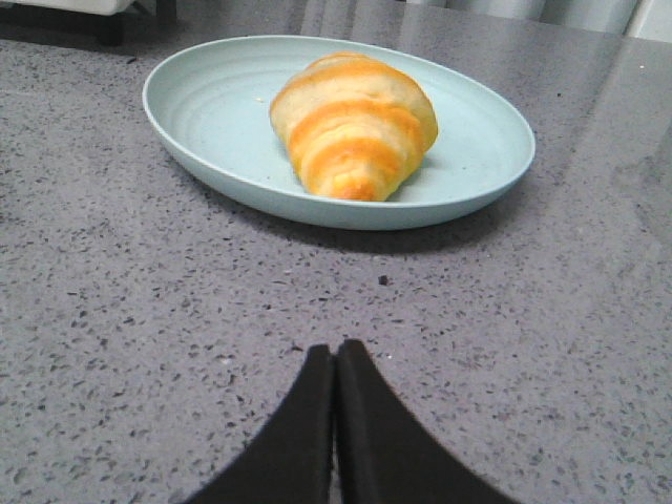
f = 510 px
need width of the bread
Answer:
3.0 inches
Out of the bread and the pale green plate, which one is the farther away?
Answer:
the pale green plate
Now find how far the bread at (352, 126) is from the pale green plate at (211, 117).
Answer:
4.0 inches
